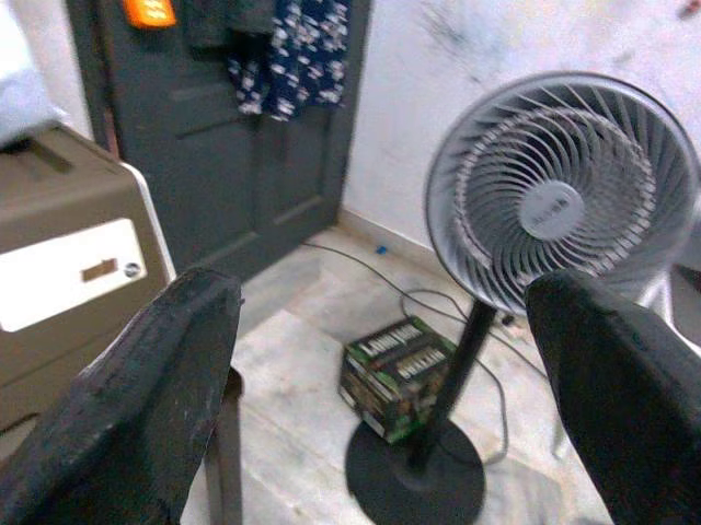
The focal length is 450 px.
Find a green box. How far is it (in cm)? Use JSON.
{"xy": [397, 373], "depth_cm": 90.7}
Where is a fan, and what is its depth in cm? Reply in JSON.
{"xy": [564, 197], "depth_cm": 44.2}
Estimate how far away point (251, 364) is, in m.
1.05
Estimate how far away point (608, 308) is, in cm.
7.6
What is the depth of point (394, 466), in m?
0.89
